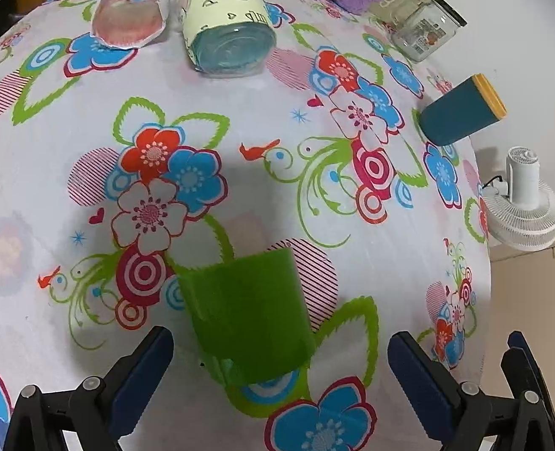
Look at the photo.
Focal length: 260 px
Seen from the camera, the green plastic cup near (249, 315) lies at a depth of 10 cm.
Seen from the camera, the surface at (199, 72) lies at a depth of 17 cm.
Seen from the camera, the surface at (184, 314) lies at a depth of 12 cm.
Seen from the camera, the surface at (486, 138) lies at a depth of 56 cm.
Seen from the camera, the surface at (381, 231) lies at a depth of 19 cm.
